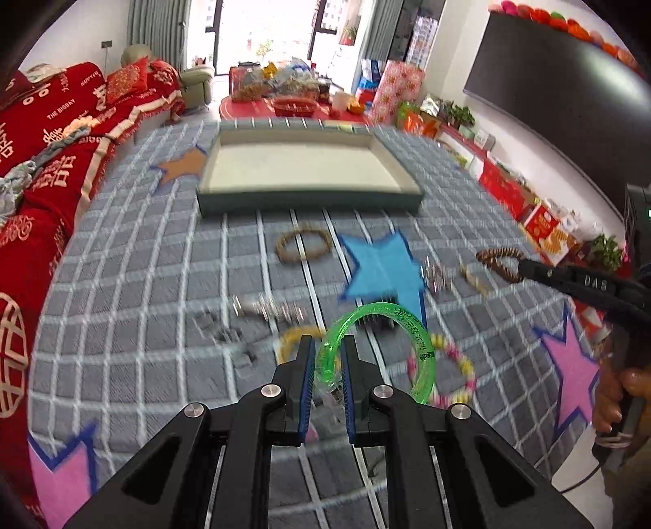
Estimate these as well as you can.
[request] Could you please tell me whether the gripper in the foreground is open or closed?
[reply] Partly open
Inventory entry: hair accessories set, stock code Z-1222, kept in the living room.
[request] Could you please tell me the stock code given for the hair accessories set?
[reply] The stock code for the hair accessories set is Z-1222.
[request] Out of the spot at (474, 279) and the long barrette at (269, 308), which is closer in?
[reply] The long barrette sits closer.
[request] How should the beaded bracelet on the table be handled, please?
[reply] Gently, without stretching it
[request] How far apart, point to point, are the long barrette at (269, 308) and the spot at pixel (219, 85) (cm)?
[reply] Looks like 453.0 centimetres.
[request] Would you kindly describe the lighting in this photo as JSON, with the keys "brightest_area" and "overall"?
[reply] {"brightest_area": "glass doorway in the background", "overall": "bright"}
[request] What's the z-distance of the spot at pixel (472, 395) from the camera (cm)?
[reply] 18.3 centimetres.
